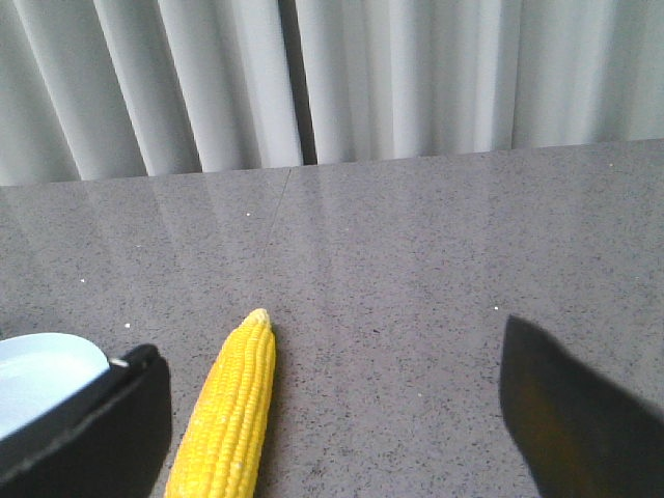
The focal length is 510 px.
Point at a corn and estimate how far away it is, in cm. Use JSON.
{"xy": [215, 466], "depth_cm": 29.4}
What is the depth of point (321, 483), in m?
0.326
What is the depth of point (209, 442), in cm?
30.6
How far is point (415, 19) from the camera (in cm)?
64.7
